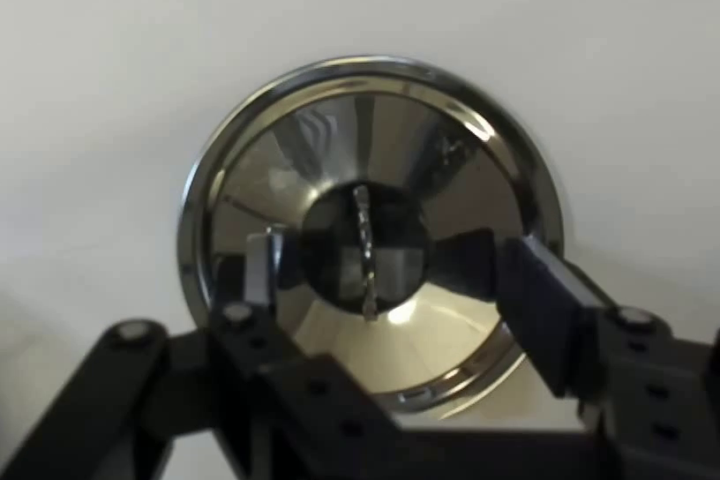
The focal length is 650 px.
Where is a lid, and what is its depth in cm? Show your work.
Location: (368, 161)
Endpoints: (207, 147), (491, 273)
Apparent size = √((491 − 207)² + (273 − 147)²) = 311 px
True size ≈ 8.3 cm
Distance from the camera = focal length × true size ÷ apparent size = 650 × 8.3 ÷ 311 = 17.3 cm
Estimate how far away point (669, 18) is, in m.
0.162
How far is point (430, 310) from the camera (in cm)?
17.3
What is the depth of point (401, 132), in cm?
16.9
